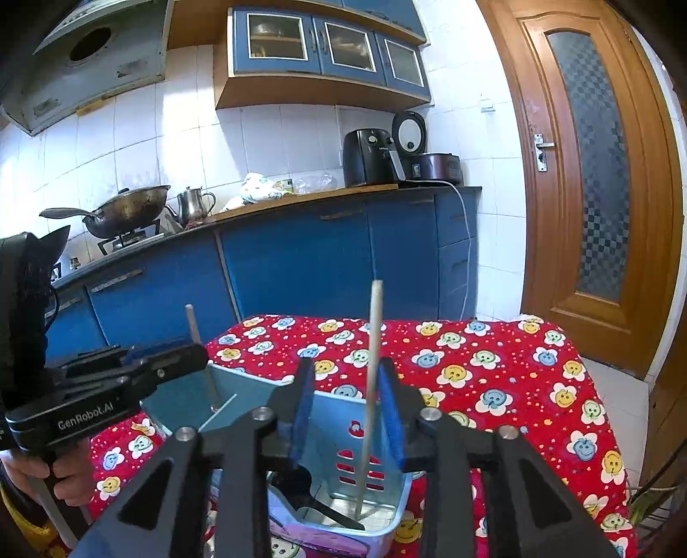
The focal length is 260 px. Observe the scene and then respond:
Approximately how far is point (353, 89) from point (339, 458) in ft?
4.39

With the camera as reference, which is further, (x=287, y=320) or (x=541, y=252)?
(x=541, y=252)

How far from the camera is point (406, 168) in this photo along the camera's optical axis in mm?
1141

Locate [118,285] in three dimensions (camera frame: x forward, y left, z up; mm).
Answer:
(452, 535, 30)

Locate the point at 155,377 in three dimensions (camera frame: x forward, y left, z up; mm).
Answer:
(118, 109, -46)

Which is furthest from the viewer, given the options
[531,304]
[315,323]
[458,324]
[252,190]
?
[531,304]

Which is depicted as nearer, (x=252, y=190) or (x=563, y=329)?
(x=252, y=190)

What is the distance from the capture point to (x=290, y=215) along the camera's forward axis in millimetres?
674

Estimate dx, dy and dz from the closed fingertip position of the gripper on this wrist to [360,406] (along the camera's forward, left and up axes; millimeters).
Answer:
(1, -8, -21)

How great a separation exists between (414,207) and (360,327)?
701mm

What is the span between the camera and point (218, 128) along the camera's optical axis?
2.886 ft

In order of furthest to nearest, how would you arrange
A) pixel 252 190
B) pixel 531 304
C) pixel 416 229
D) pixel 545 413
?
1. pixel 531 304
2. pixel 416 229
3. pixel 252 190
4. pixel 545 413

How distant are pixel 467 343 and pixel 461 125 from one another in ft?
4.34

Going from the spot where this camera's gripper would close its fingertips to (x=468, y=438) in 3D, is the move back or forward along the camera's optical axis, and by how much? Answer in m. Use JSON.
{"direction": "back", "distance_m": 0.062}

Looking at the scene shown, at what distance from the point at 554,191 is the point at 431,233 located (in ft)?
2.11

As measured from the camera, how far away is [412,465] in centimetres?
6.4

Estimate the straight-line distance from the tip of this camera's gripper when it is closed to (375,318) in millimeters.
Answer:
35

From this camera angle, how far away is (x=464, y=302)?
133.9 cm

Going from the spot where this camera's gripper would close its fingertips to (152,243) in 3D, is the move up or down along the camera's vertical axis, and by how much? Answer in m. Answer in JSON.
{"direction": "up", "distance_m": 0.160}

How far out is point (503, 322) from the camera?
1.139 ft

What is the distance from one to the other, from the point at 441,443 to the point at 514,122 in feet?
4.64

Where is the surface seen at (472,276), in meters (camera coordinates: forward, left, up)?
(1.330, -0.709, 0.120)

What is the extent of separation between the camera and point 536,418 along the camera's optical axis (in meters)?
0.18

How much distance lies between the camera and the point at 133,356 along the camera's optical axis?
0.435ft

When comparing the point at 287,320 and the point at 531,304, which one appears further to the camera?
the point at 531,304

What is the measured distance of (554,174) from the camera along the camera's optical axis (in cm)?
78.7

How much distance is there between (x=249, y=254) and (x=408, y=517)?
636 millimetres
